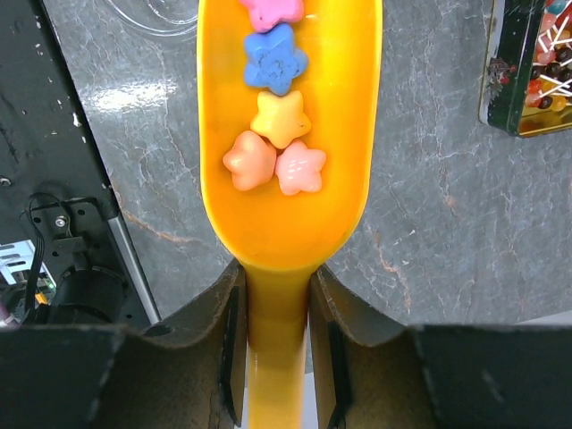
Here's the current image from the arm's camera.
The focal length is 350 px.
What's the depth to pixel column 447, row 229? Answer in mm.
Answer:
~444 mm
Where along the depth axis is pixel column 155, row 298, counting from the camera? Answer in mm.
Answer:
~409 mm
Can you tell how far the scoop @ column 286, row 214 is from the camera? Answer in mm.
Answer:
~130 mm
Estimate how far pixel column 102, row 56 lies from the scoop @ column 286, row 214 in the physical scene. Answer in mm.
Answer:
~246 mm
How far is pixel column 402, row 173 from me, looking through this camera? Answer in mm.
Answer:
~390 mm
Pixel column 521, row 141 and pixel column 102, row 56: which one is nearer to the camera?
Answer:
Pixel column 102, row 56
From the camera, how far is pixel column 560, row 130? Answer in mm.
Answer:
~339 mm
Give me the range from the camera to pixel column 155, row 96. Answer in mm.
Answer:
~302 mm
